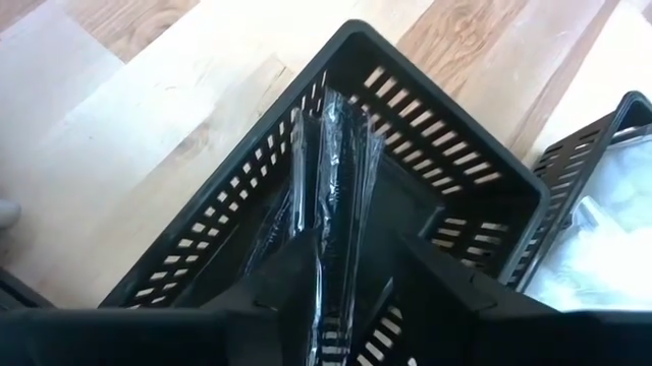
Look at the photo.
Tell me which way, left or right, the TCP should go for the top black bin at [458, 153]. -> right
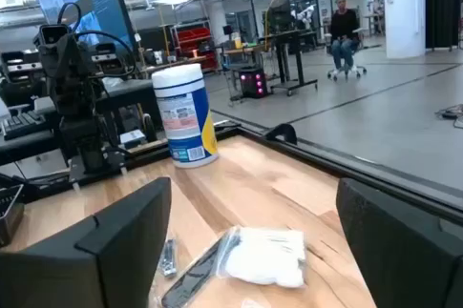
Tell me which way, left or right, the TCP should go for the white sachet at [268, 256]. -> right
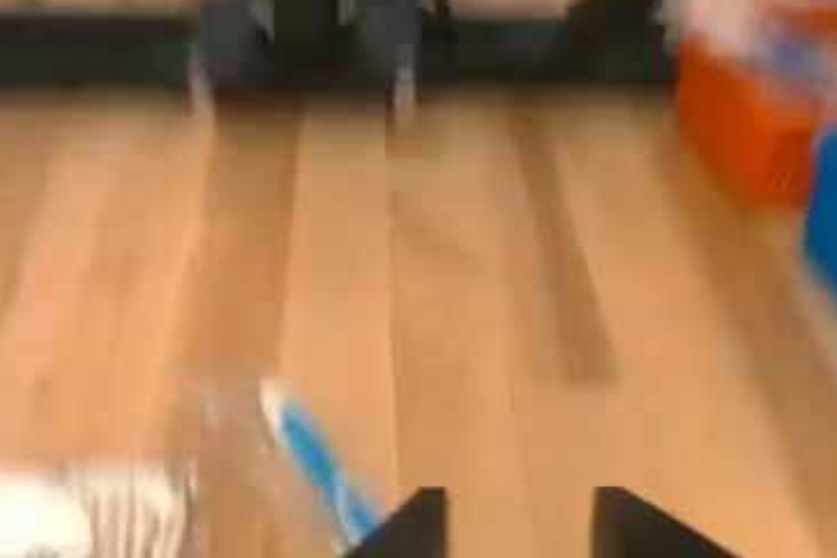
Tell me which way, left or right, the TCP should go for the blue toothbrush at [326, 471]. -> left
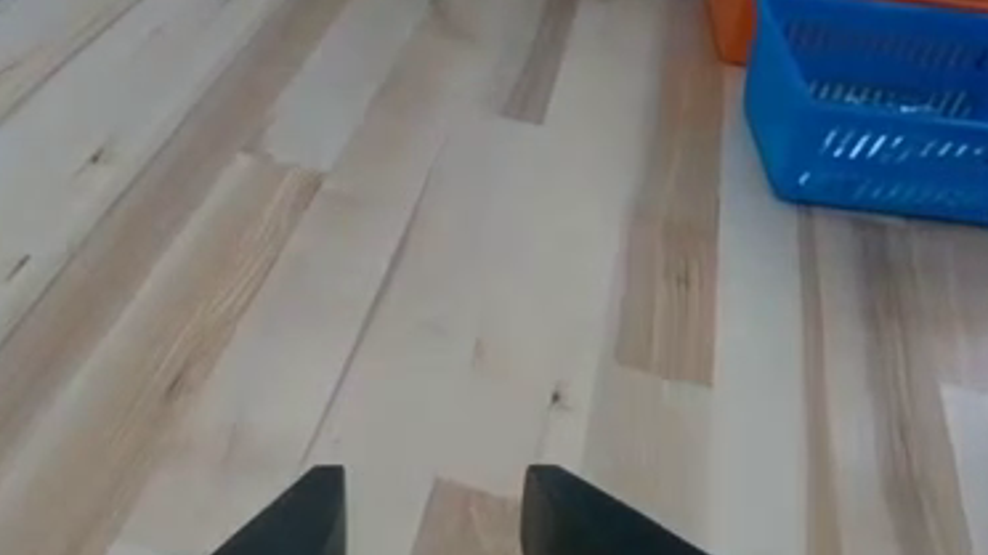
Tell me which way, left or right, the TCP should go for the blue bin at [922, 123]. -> right
